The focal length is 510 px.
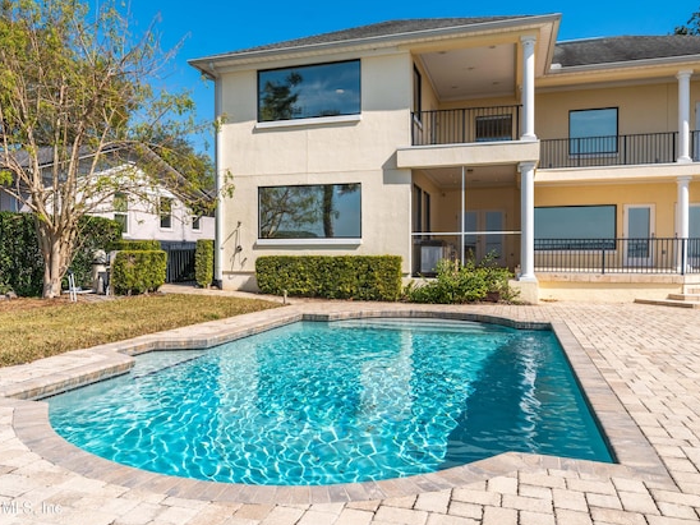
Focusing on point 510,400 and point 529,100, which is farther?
point 529,100

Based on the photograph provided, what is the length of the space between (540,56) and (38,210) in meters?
14.1

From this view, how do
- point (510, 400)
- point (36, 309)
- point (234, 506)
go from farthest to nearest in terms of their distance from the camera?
1. point (36, 309)
2. point (510, 400)
3. point (234, 506)

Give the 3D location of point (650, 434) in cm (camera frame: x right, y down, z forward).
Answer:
(226, 130, 396)

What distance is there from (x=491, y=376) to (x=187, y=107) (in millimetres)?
10157

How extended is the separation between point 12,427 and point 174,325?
5.27 metres

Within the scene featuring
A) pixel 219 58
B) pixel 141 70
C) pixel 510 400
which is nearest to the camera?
pixel 510 400

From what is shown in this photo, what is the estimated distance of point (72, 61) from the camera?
38.0 ft

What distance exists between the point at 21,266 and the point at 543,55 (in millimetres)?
15302

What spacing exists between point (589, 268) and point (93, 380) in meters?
15.4

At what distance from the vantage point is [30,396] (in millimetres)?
5078

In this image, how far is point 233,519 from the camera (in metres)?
2.68

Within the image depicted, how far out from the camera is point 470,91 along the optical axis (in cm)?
1806

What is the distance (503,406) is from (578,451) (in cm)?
142

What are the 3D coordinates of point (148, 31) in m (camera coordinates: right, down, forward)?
(-4.90, -5.62, 12.22)

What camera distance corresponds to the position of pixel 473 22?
13666mm

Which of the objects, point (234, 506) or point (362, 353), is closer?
point (234, 506)

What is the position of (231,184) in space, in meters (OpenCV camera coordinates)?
(-3.50, -2.30, 14.97)

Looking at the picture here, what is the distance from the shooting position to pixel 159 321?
927 cm

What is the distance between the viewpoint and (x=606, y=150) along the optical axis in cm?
1739

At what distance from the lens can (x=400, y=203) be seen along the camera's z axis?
46.6 feet

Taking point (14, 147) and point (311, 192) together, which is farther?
point (311, 192)

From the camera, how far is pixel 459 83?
679 inches
